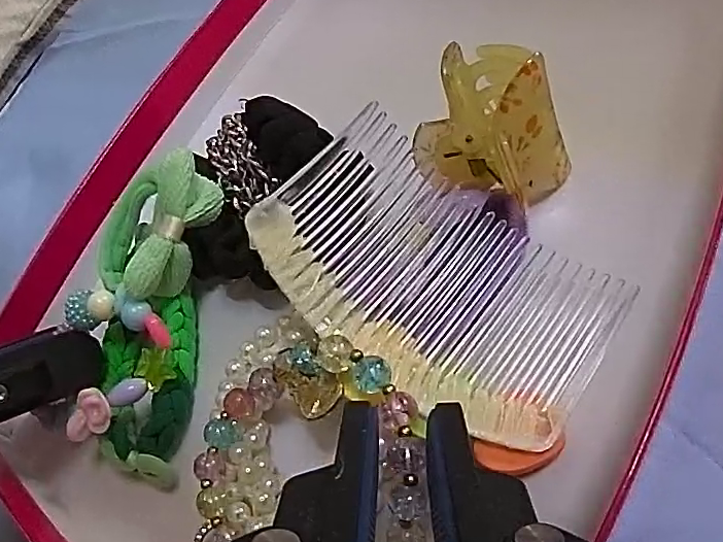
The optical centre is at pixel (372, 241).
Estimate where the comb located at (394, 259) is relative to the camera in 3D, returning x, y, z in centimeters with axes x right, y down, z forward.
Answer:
(0.1, 0.1, 14.7)
